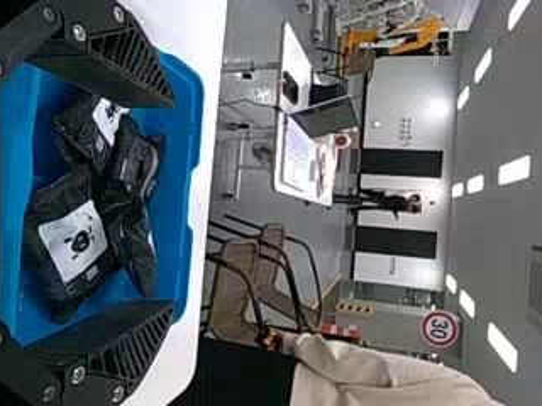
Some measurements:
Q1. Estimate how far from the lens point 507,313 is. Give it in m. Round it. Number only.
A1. 4.56

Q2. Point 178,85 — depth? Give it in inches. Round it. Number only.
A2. 19

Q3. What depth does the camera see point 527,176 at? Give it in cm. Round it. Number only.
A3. 422

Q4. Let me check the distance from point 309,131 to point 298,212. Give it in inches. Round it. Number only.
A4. 119

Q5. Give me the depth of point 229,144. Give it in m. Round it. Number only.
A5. 2.50

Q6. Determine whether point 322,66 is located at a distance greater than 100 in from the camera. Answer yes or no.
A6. Yes.

